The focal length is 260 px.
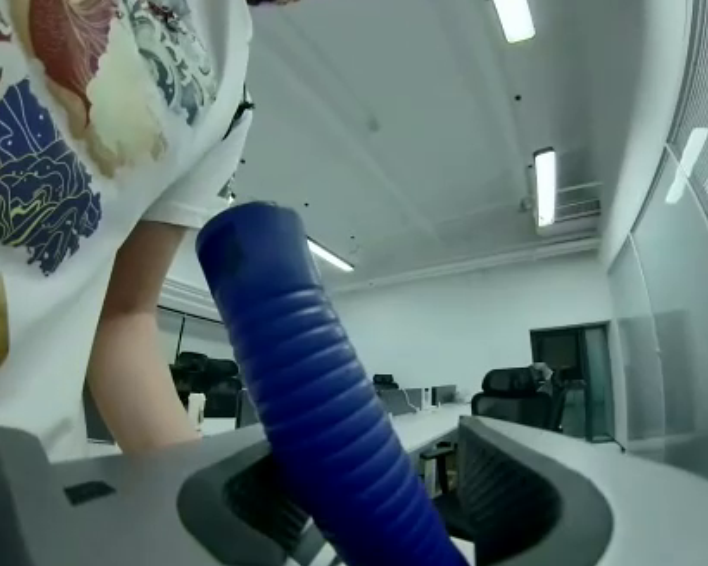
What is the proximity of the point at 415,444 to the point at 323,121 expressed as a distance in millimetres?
3119

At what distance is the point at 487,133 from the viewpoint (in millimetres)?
2526

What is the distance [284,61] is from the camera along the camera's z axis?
2072mm

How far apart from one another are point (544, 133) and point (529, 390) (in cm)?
289.9

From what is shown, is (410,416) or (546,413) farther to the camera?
(410,416)

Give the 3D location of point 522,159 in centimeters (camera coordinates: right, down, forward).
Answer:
(207.9, -160.0, 272.2)

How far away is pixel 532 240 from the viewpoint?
3473 mm

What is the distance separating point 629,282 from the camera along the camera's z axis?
76.75 inches

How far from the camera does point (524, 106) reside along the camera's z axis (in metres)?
2.13

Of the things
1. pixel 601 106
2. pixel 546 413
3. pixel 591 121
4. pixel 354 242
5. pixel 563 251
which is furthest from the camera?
pixel 354 242

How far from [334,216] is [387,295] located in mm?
1841

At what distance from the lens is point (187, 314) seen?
4.04 metres

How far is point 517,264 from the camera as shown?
370.8 centimetres

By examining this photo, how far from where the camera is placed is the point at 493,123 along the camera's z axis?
7.863 feet

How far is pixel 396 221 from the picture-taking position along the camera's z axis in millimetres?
4141

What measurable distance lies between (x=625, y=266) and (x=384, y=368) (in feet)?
13.06

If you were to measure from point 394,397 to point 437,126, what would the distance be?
113.40 inches

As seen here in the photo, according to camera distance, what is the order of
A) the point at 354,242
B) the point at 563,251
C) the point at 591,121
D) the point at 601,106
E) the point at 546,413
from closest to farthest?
the point at 546,413 → the point at 601,106 → the point at 591,121 → the point at 563,251 → the point at 354,242

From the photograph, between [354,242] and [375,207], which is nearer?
[375,207]

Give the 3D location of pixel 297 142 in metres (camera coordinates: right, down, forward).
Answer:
(-0.697, -1.676, 2.932)

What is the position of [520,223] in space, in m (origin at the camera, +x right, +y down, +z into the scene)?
(2.660, -0.994, 3.651)

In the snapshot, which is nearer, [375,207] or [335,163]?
[335,163]

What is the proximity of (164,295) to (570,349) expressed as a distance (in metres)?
6.34
